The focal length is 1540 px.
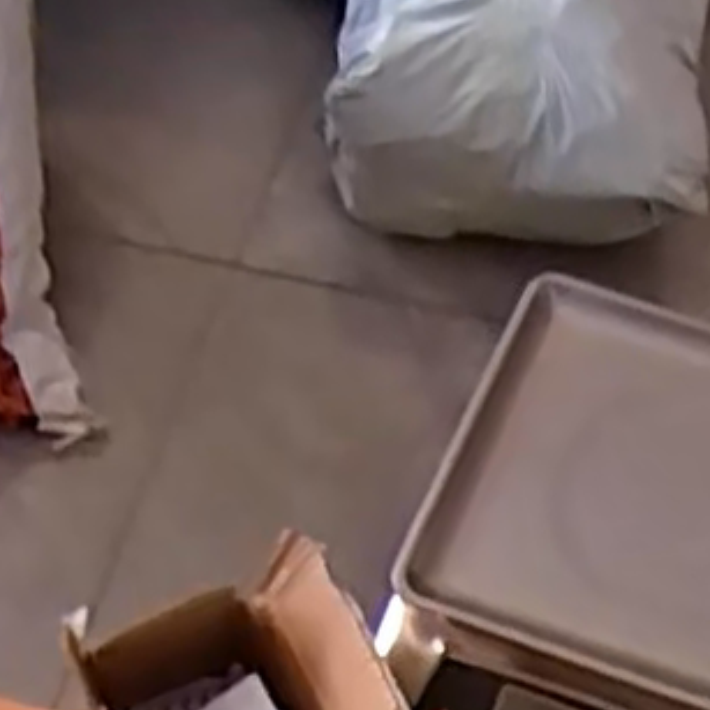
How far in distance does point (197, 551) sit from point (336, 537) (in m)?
0.091

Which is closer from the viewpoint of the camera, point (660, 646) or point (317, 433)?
point (660, 646)

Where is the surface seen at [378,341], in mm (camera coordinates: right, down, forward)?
(16, -9, 1053)

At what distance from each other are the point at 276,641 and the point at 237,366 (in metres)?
0.280

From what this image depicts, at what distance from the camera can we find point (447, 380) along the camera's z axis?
3.374ft

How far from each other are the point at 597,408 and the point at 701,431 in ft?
0.201

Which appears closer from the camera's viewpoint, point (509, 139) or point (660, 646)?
point (660, 646)

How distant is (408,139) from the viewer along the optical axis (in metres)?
0.981

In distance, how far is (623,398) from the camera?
0.880 meters

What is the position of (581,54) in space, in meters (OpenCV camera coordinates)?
(0.141, -0.186, 0.955)

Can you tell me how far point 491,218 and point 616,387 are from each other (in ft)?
0.619

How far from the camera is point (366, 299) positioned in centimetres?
106.1

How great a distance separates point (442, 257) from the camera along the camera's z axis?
1.070 m

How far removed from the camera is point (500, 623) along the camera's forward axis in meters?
0.798

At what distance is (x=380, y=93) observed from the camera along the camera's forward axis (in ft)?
3.207

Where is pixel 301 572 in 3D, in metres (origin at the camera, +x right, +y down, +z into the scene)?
(-0.027, 0.111, 0.785)

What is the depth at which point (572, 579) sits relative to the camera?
0.825m

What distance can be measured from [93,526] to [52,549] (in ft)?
0.103

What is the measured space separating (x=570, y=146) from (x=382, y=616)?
0.327 metres

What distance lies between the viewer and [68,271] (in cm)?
105.3
